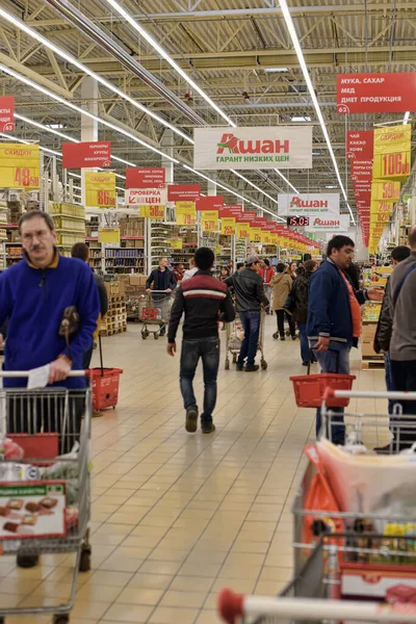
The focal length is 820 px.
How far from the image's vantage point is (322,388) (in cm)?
612

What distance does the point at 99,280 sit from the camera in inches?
325

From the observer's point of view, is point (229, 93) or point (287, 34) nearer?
point (287, 34)

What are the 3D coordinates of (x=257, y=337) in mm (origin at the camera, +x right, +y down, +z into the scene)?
(720, 371, 11914)

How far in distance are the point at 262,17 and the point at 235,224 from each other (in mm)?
14134

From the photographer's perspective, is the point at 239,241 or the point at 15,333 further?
the point at 239,241

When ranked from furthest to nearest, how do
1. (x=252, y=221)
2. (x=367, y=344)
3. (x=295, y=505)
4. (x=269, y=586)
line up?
1. (x=252, y=221)
2. (x=367, y=344)
3. (x=269, y=586)
4. (x=295, y=505)

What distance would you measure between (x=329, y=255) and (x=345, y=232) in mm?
41074

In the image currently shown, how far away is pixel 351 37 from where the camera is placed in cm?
1770

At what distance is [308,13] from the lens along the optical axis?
55.9ft

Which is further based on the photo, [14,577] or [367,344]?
[367,344]

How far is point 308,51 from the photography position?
746 inches

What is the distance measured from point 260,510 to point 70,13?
9.11m

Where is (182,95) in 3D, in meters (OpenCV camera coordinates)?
(-0.73, -6.23, 23.50)

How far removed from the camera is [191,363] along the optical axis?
7422 mm

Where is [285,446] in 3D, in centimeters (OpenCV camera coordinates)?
(67, 116, 706)

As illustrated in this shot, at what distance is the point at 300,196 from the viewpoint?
31922 mm

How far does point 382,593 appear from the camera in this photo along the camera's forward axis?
234cm

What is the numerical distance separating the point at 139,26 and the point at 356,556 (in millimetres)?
10829

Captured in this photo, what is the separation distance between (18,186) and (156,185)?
7174 millimetres

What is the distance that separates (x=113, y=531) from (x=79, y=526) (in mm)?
1468

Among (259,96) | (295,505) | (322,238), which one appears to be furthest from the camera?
(322,238)

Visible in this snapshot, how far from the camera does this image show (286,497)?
5.49 meters
